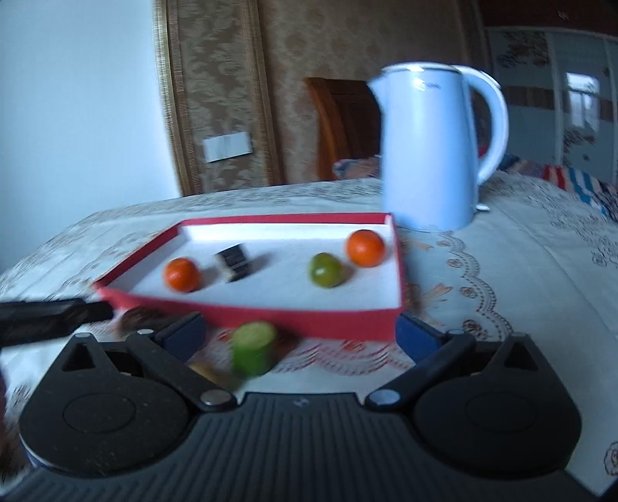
- What's the grasp width for the green cut chunk, in centimeters?
- Approx. 3.0 cm
- What's the z-distance of the green cut chunk from the camera, in centimeters?
- Approx. 18.4 cm
